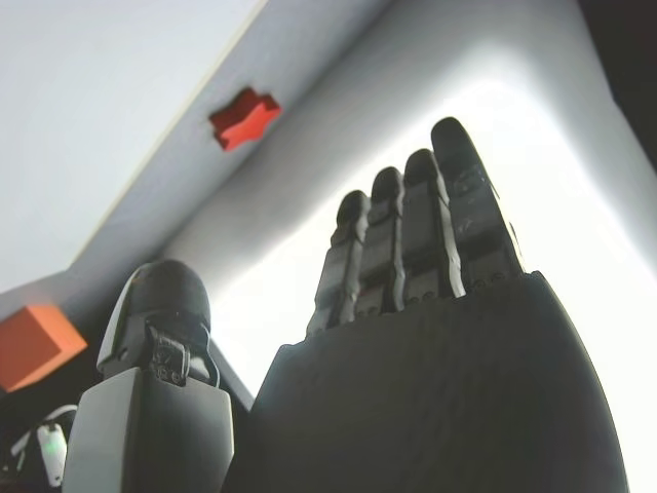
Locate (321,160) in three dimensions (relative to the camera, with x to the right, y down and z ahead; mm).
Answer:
(-32, -111, 371)

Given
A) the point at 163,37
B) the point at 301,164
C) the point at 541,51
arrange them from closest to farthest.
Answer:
1. the point at 163,37
2. the point at 541,51
3. the point at 301,164

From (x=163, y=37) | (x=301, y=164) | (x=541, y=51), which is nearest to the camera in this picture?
(x=163, y=37)

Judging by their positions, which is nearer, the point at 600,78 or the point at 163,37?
the point at 163,37

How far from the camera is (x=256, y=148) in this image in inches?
15.27

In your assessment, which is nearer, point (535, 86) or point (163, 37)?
point (163, 37)

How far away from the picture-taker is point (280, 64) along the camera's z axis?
10.49 inches

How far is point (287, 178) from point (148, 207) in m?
0.15

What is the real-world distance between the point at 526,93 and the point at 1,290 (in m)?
0.47

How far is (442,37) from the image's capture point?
0.30 m

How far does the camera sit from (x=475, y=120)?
315mm

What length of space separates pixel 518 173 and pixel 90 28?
0.33m

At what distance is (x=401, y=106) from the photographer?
328 millimetres

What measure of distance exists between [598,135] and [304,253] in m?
0.33

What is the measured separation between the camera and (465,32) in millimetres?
294

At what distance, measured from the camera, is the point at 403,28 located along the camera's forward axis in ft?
1.00

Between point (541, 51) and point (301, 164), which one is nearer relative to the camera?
point (541, 51)

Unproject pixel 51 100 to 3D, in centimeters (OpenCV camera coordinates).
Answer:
(-13.1, -7.1, 14.4)

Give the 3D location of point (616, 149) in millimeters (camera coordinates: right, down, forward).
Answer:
(240, -102, 303)

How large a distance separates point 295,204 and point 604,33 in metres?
0.33

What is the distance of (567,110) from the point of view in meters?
0.30

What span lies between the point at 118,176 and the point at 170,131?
0.157 feet

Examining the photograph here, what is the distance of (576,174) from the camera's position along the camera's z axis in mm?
315
